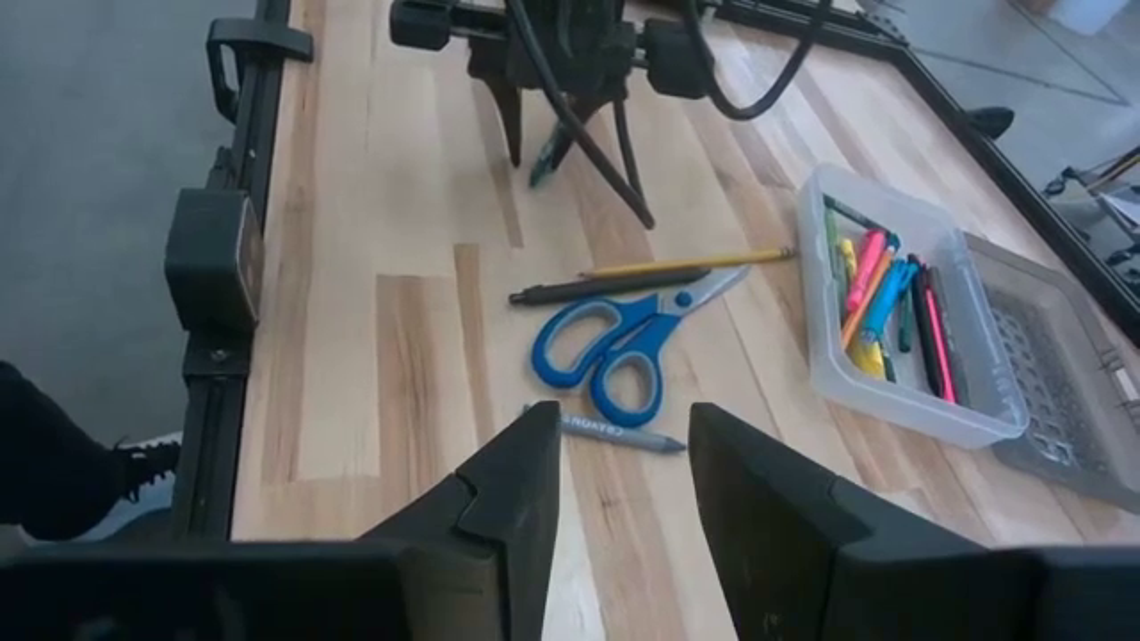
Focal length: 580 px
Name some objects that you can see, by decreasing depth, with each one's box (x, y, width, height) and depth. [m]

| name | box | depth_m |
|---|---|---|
| pink marker | [846, 228, 41, 85] | 0.458 |
| blue marker | [862, 260, 55, 80] | 0.434 |
| gray plastic lid | [965, 233, 175, 280] | 0.419 |
| black pen | [910, 265, 34, 132] | 0.410 |
| orange marker | [841, 242, 55, 109] | 0.376 |
| clear plastic box | [798, 166, 232, 283] | 0.365 |
| blue scissors | [531, 265, 217, 162] | 0.334 |
| black pen | [509, 267, 202, 39] | 0.328 |
| gray crayon | [559, 413, 127, 41] | 0.295 |

